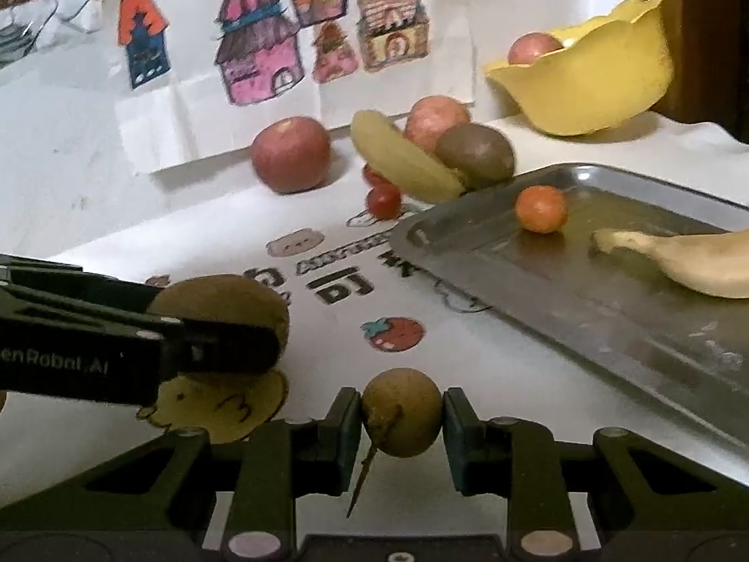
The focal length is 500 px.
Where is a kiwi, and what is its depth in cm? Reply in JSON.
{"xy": [479, 153], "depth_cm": 34.4}
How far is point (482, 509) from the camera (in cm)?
15.1
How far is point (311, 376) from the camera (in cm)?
21.7
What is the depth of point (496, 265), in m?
0.28
